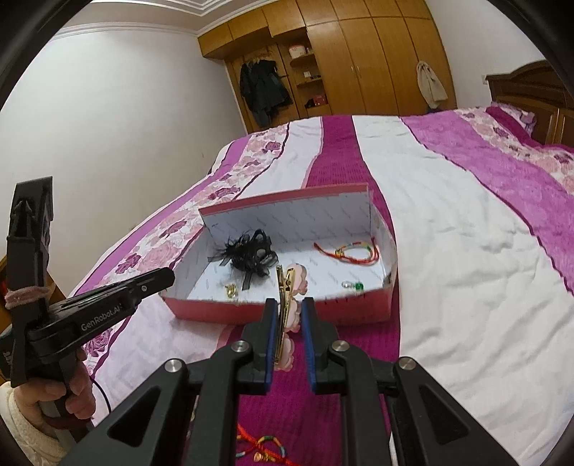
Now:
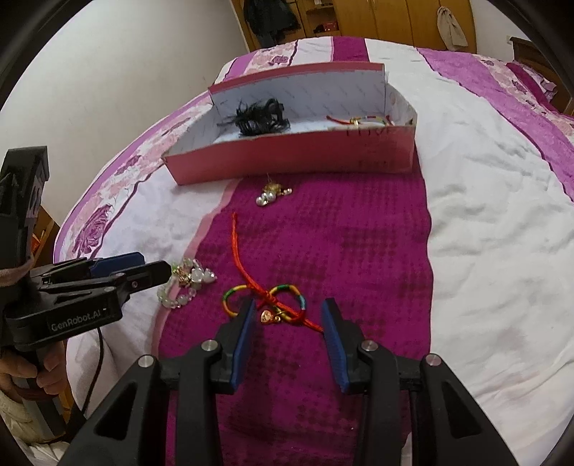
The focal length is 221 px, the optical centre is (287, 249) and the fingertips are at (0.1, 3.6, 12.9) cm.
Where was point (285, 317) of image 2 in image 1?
[271, 459]
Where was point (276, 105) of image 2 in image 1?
[263, 237]
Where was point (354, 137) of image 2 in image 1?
[332, 304]
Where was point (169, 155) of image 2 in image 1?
[166, 295]
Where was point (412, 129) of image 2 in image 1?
[389, 290]
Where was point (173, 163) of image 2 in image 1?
[170, 303]
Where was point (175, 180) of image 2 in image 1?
[173, 313]
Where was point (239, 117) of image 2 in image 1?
[229, 250]
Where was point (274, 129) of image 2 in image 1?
[262, 264]
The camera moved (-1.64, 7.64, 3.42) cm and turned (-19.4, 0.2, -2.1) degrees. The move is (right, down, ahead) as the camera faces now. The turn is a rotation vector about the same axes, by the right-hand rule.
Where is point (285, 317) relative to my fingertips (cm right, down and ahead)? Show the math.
Same point in image 1: (271, 459)
Lens distortion: too large to triangulate
Estimated depth ≈ 12.3 cm
Right of the camera ≈ -0.1 cm
Down from the camera ≈ 4.0 cm
From the fingertips = (right, down, depth) - fingertips = (-0.1, 4.0, 12.3) - (0.1, 3.6, 12.9) = (-0.2, 0.4, -0.6) cm
Would the fingertips close on that exact spot? yes
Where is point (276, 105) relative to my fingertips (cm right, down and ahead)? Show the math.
Same point in image 1: (263, 237)
Lens distortion: too large to triangulate
Estimated depth ≈ 24.7 cm
Right of the camera ≈ -1.4 cm
Down from the camera ≈ -19.1 cm
From the fingertips = (right, down, depth) - fingertips = (-1.4, -19.1, 24.7) - (0.1, 3.6, 12.9) = (-1.5, -22.7, 11.8) cm
Would the fingertips close on that exact spot? no
